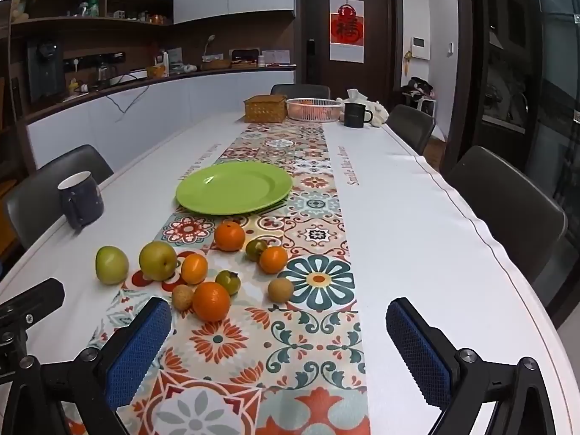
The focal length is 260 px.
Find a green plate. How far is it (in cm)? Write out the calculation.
Position in the image: (233, 187)
Endpoints: (176, 193), (291, 182)
Size in the image = sqrt((291 - 176)**2 + (193 - 182)**2) = 116 px
Physical size ~ 22.1 cm
Depth = focal length * physical size / size in the image = 260 * 22.1 / 116 = 49.5 cm
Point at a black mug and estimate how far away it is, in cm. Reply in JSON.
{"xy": [78, 192], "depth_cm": 37.7}
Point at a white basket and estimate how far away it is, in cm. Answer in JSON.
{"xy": [321, 110], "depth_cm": 102.8}
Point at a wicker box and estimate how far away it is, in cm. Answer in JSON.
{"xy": [269, 108], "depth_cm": 100.8}
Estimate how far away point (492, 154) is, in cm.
44.3
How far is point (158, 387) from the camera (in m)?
0.185
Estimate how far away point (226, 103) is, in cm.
202.4
